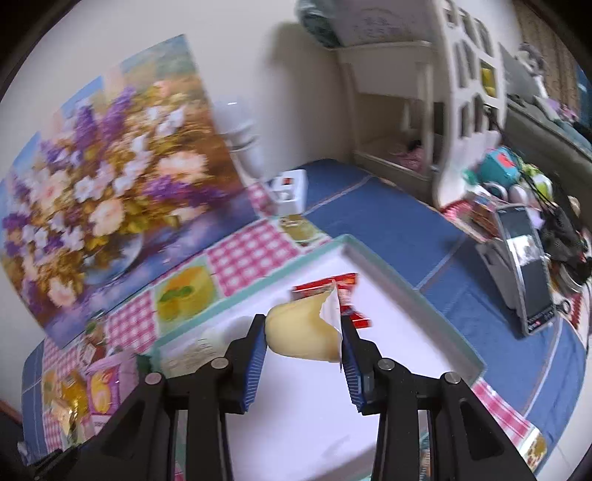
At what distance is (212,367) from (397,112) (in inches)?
30.89

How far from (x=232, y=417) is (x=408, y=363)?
18.7 centimetres

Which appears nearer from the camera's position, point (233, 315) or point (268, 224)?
point (233, 315)

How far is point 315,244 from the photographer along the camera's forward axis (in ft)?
1.085

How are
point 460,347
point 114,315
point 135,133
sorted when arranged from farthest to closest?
point 114,315 → point 135,133 → point 460,347

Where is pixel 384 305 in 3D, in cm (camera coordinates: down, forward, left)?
(5.2, 24.2, -9.6)

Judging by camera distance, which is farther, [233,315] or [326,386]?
[233,315]

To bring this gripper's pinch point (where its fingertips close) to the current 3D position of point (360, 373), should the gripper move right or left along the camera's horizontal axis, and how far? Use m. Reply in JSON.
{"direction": "right", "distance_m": 0.020}

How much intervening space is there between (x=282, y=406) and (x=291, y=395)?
0.048ft

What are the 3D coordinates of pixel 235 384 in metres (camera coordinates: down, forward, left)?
(0.043, 0.068, 0.023)

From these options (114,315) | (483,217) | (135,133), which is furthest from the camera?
(114,315)

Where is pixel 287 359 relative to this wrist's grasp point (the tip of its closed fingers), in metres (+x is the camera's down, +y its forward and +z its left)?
(0.068, 0.094, 0.014)

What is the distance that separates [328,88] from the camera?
0.417m

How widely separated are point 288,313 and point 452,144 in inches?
13.65

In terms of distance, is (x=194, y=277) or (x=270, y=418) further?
(x=194, y=277)

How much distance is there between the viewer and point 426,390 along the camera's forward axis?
0.062 metres

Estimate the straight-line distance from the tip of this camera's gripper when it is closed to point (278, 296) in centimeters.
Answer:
15.5

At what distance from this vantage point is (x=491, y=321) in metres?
0.191

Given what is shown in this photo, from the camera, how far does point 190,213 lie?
34.6cm

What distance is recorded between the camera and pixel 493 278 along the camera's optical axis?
223 mm

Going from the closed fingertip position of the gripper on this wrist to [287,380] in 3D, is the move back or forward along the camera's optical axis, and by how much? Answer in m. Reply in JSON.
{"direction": "forward", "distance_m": 0.078}

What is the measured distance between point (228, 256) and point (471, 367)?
14.32 inches

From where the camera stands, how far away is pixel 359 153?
0.513m

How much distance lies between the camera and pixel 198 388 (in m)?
0.061

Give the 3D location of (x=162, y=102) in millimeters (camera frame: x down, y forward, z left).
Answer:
(-254, 247, 221)

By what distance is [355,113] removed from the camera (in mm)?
445

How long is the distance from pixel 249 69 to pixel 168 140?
0.222 meters
